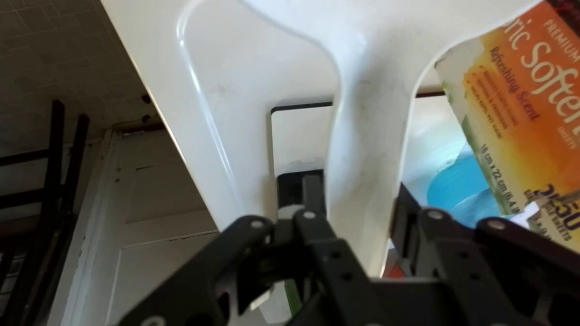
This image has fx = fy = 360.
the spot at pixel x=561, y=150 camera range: 0.173 m
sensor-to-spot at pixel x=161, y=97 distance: 0.279 m
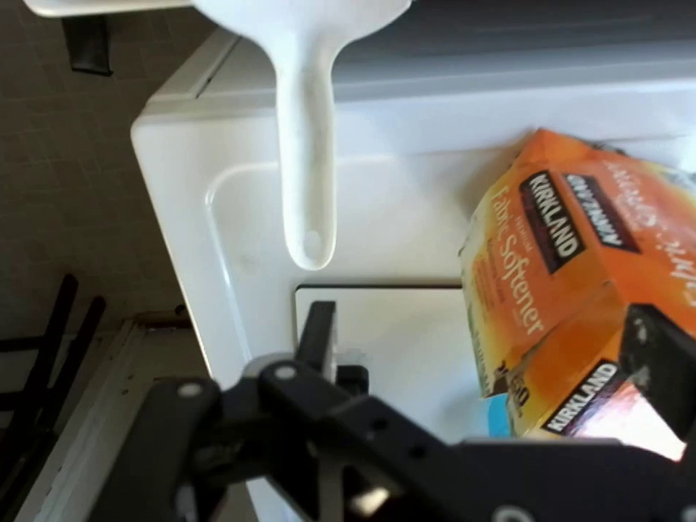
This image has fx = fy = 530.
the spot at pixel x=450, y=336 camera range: 0.462 m
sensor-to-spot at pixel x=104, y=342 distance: 1.623 m
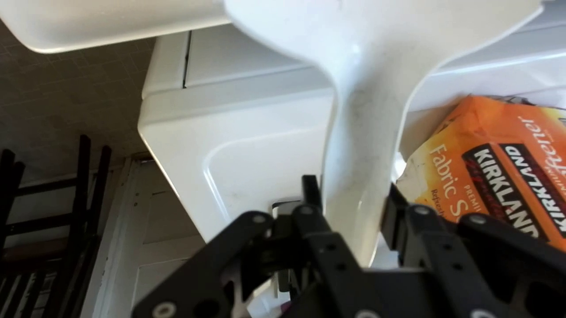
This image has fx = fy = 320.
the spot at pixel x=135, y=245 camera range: 1.298 m
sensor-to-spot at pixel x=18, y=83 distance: 1.213 m
